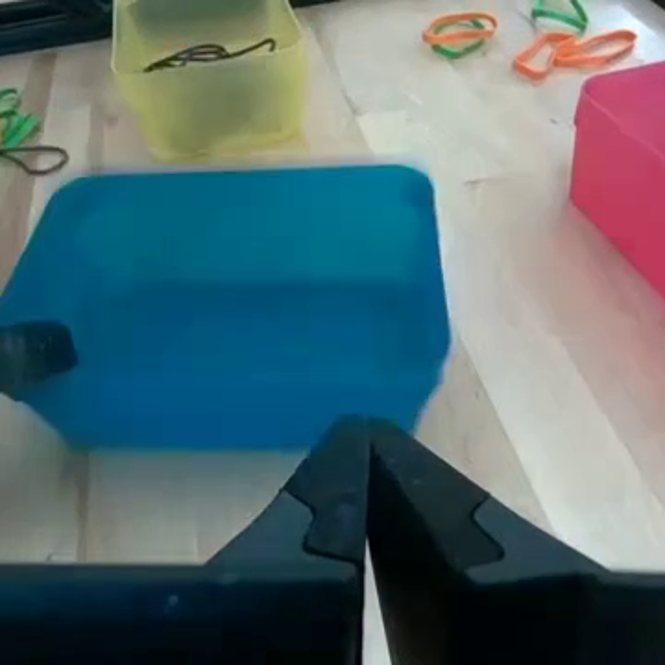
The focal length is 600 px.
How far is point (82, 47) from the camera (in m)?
0.560
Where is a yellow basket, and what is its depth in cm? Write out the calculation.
Location: (211, 74)
Opposite edges: (115, 81), (305, 81)
Size in pixels = 305 - 115 = 190 px
Physical size: about 12.3 cm
Depth = focal length * physical size / size in pixels = 600 * 12.3 / 190 = 38.8 cm
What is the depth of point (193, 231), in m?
0.323
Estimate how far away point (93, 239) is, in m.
0.316
